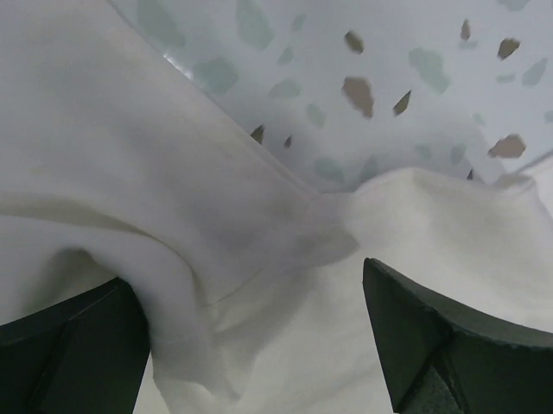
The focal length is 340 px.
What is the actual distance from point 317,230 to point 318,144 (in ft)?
0.131

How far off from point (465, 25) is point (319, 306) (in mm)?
149

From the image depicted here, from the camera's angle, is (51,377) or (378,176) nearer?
(51,377)

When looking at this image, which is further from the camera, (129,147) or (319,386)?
(319,386)

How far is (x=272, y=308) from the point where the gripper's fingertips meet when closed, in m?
0.027

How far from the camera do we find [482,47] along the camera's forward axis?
157mm

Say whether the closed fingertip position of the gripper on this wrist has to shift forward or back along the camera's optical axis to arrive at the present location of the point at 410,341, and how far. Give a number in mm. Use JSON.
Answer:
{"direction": "back", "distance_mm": 54}

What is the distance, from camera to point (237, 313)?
159mm

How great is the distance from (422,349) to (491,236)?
12.1cm

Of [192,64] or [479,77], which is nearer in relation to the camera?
[192,64]

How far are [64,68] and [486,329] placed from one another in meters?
0.157

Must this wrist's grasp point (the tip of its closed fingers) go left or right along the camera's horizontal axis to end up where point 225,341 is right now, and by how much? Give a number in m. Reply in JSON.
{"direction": "left", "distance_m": 0.019}

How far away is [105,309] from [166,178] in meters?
0.060

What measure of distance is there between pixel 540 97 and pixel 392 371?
159mm

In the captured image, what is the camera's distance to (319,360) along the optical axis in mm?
173

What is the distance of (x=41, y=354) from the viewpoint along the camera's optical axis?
0.070 metres

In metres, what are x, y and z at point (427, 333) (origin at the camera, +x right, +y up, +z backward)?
(0.037, -0.031, -0.084)

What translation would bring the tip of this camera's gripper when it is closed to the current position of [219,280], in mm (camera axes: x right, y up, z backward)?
(-21, -8, -5)

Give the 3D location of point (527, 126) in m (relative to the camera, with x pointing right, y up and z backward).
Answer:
(0.128, 0.043, -0.173)

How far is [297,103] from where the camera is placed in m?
0.145

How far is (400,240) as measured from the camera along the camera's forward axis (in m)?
0.170

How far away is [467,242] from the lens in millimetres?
178

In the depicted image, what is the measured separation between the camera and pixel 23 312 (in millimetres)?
134

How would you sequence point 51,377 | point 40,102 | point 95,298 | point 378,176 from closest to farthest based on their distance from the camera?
point 51,377 → point 95,298 → point 40,102 → point 378,176

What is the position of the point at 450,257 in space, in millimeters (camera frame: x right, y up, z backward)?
(90, -26, -179)

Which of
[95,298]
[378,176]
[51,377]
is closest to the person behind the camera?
[51,377]

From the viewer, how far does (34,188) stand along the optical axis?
12.6 centimetres
